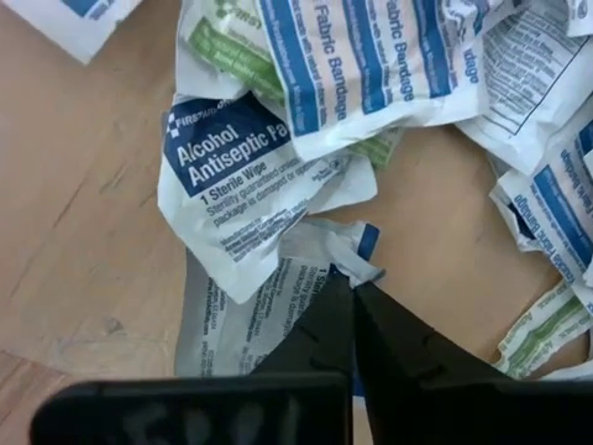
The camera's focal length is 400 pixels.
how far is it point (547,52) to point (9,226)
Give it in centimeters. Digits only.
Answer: 13.4
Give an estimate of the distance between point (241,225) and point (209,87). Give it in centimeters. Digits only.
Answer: 3.1
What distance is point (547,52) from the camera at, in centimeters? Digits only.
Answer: 9.7
